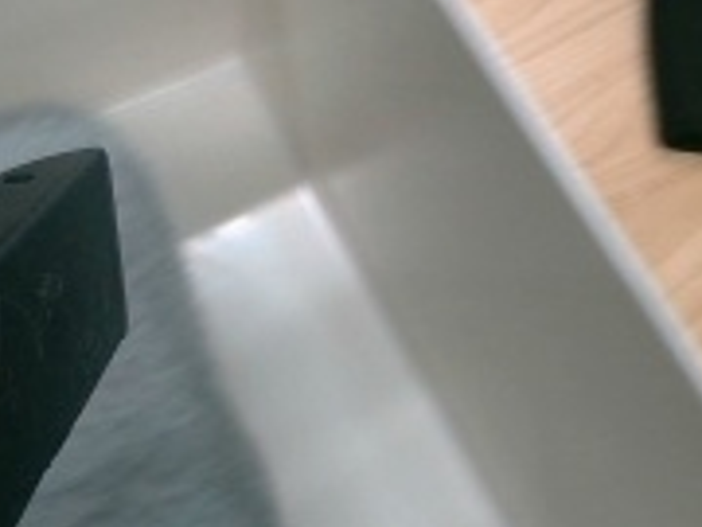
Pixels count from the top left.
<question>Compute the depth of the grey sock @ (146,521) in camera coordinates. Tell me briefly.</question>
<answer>Measured from the camera, the grey sock @ (146,521) is 23.9 cm away.</answer>
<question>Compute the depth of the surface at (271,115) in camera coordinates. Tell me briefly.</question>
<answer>Measured from the camera, the surface at (271,115) is 29.6 cm away.</answer>
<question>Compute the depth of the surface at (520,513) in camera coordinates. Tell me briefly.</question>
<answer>Measured from the camera, the surface at (520,513) is 24.5 cm away.</answer>
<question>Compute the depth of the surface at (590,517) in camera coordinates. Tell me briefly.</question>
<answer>Measured from the camera, the surface at (590,517) is 21.0 cm away.</answer>
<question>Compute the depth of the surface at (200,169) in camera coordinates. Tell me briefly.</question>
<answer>Measured from the camera, the surface at (200,169) is 28.8 cm away.</answer>
